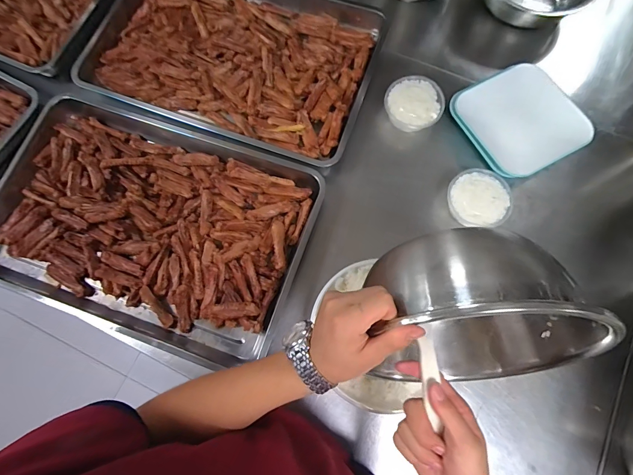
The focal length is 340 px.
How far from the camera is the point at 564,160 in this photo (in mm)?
706

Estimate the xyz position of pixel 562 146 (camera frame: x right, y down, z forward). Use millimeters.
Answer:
(478, -175, 698)

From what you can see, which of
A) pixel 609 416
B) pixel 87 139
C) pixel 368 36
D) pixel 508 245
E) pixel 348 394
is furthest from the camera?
pixel 368 36

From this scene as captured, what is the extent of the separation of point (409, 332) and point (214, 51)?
76.4 cm

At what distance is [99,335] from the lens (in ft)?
3.970

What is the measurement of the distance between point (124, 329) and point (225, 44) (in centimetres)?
62.1

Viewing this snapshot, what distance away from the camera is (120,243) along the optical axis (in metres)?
0.625

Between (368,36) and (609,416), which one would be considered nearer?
(609,416)

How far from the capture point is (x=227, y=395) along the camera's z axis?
0.364 metres

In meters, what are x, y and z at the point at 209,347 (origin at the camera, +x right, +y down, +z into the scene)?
(-0.194, 0.199, 0.598)

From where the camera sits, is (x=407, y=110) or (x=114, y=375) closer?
(x=407, y=110)

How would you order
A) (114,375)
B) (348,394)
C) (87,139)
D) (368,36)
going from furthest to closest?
(114,375) → (368,36) → (87,139) → (348,394)

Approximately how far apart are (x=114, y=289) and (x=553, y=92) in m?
0.942

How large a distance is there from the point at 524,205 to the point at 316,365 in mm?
574

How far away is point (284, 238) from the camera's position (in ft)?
2.068

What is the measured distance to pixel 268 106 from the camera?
2.348 ft

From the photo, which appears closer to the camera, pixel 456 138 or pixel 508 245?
pixel 508 245

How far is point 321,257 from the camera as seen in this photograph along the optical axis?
2.128 ft

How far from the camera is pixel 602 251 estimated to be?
787mm

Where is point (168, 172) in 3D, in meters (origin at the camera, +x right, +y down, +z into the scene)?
(-0.291, -0.126, 0.658)

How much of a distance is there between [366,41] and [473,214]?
456 mm

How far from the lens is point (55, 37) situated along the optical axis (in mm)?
812

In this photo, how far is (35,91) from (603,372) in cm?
126.8
